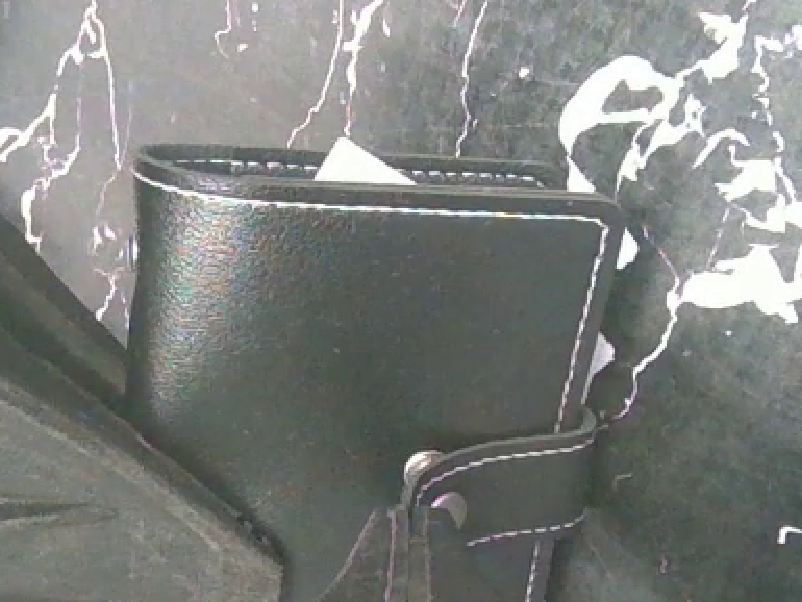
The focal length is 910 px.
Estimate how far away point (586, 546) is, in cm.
17.9
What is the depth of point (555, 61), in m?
0.160
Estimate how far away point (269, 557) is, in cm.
15.8
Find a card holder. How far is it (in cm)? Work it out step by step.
Location: (365, 321)
Edge pixels: (129, 371), (583, 396)
Apparent span = sqrt((583 - 129)^2 + (396 - 371)^2) = 455 px
Real span ≈ 7.4 cm
Distance = focal length * real span / apparent span = 910 * 7.4 / 455 = 14.8 cm
